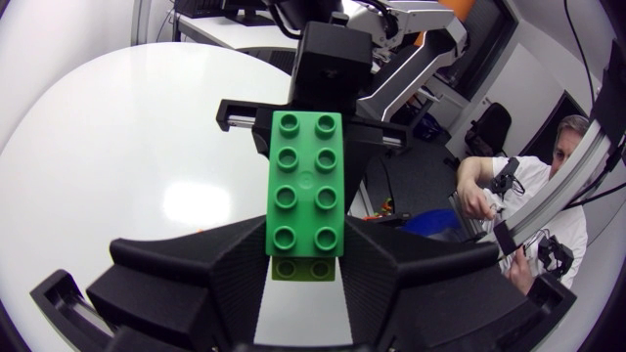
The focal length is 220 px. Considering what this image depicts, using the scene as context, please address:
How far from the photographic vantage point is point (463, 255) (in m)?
0.04

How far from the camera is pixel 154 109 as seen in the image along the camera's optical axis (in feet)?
1.40

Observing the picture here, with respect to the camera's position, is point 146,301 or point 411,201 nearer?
point 146,301

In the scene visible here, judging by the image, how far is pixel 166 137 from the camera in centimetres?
39.1

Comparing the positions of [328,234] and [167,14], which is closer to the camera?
[328,234]

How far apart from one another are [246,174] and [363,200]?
229mm

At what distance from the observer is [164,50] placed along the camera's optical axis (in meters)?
0.62

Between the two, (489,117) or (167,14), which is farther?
(489,117)

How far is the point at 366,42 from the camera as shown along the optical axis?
11.5 centimetres

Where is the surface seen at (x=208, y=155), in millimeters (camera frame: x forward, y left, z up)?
(403, 181, 6)

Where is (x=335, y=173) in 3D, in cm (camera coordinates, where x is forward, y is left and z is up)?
(9.5, -1.4, -0.6)

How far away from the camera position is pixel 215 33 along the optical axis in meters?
0.86

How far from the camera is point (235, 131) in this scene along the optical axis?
0.48m

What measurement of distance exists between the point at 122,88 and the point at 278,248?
24.55 inches

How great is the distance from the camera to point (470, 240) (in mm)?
477

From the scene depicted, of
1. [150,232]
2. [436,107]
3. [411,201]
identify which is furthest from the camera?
[436,107]

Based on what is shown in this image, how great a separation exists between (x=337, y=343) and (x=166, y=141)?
1.548 ft

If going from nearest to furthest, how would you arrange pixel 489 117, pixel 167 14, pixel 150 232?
1. pixel 150 232
2. pixel 167 14
3. pixel 489 117

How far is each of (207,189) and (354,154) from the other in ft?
0.95

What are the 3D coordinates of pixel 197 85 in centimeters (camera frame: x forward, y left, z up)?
(54.0, 29.1, 20.2)

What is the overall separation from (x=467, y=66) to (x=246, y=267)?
379.1cm

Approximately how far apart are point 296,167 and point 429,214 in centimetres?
114.1

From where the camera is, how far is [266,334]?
22.9 centimetres
